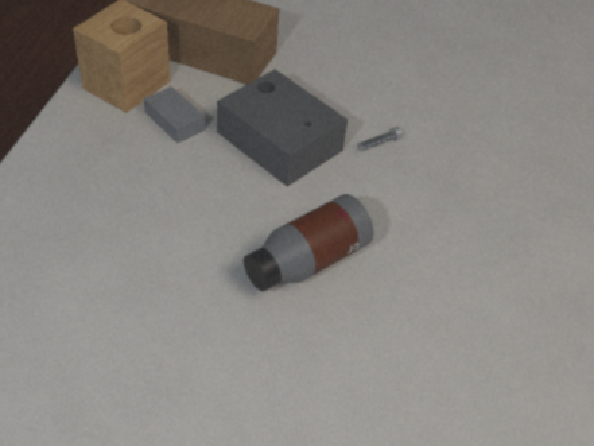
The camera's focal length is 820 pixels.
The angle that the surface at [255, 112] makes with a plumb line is 90°.
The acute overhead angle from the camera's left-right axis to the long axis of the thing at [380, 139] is 32°.
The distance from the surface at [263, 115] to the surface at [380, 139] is 0.108 m.
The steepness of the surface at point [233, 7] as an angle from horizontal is 0°.
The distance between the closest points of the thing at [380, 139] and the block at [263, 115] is 0.012 m.
